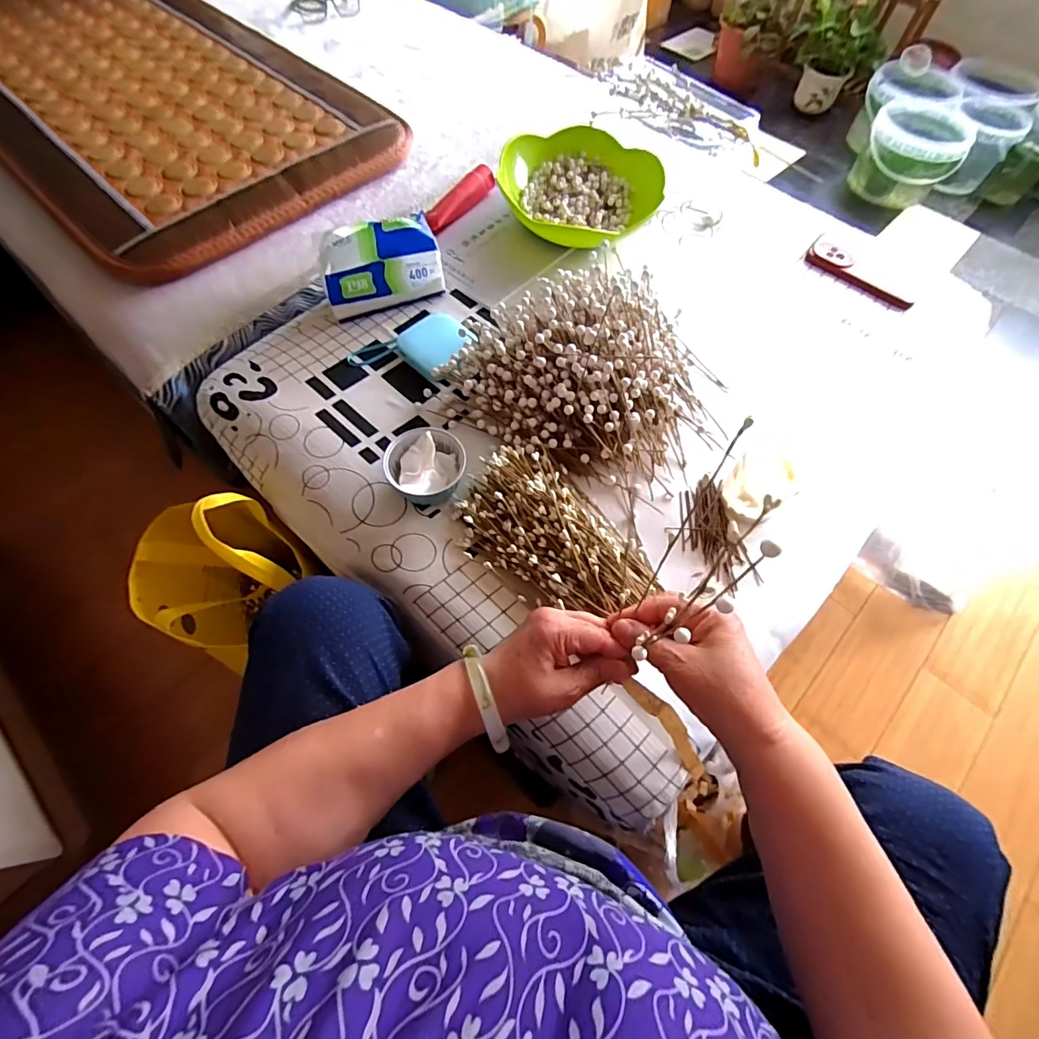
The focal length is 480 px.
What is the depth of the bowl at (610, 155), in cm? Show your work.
Edge pixels: (496, 183), (666, 183)
Real span: about 24.9 cm
Span in pixels = 666 - 496 = 170 px
Distance = focal length * real span / span in pixels = 480 * 24.9 / 170 = 70.3 cm
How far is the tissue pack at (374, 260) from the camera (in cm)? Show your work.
Edge pixels: (323, 280), (439, 248)
Real span: about 15.1 cm
Span in pixels = sqrt((439 - 323)^2 + (280 - 248)^2) = 120 px
Distance = focal length * real span / span in pixels = 480 * 15.1 / 120 = 60.4 cm
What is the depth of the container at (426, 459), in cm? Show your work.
Edge pixels: (382, 466), (466, 466)
Real span: about 8.8 cm
Span in pixels = 466 - 382 = 84 px
Distance = focal length * real span / span in pixels = 480 * 8.8 / 84 = 50.3 cm
